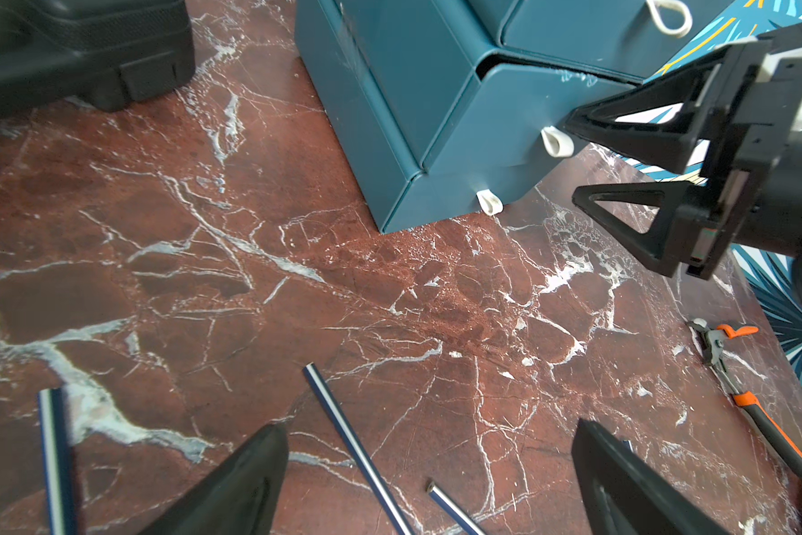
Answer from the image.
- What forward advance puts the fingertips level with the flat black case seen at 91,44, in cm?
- ~12.8 cm
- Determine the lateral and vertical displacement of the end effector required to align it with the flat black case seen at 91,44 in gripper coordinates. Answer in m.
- 0.177 m left / 0.112 m up
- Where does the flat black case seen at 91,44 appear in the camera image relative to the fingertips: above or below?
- above
